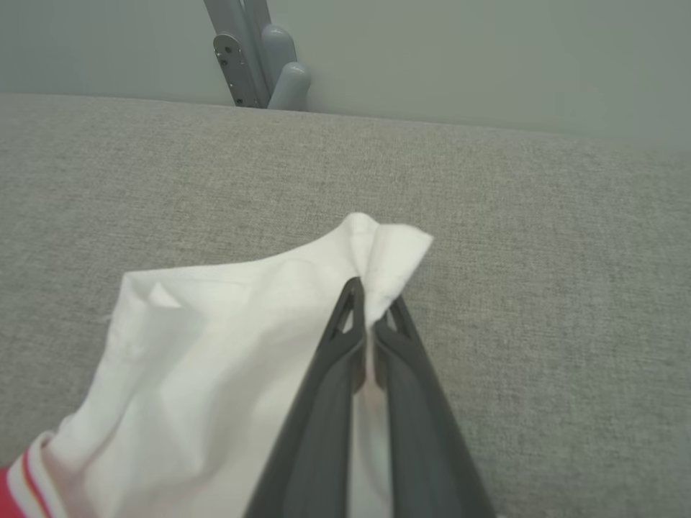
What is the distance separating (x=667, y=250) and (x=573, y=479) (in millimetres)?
99

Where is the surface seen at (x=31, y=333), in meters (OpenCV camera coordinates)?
(-0.110, 0.026, 0.123)

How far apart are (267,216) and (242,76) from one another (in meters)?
0.31

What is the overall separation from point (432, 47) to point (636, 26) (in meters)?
0.18

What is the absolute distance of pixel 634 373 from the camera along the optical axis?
0.377 ft

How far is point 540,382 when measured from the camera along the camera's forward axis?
11.4 cm

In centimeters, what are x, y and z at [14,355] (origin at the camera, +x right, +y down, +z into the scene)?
(-11.3, 3.3, 12.0)

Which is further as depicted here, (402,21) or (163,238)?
(402,21)

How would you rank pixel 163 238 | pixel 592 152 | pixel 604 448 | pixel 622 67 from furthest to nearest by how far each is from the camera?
pixel 622 67, pixel 592 152, pixel 163 238, pixel 604 448

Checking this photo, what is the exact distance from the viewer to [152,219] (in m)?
0.14

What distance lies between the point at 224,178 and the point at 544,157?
0.491 feet

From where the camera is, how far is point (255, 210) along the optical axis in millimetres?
145

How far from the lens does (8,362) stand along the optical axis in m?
0.12

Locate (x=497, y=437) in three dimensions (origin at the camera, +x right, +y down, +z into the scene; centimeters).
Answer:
(4.7, 5.5, 10.7)

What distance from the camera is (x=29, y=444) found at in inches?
4.23

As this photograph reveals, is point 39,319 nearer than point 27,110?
Yes

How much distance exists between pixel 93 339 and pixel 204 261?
4.5 centimetres

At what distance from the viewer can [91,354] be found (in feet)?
0.39

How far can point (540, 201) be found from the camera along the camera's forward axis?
14.8 cm

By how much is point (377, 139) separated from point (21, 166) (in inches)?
6.54

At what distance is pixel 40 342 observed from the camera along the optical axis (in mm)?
121

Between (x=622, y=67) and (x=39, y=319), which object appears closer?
(x=39, y=319)

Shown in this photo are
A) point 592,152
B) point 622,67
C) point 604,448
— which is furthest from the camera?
point 622,67
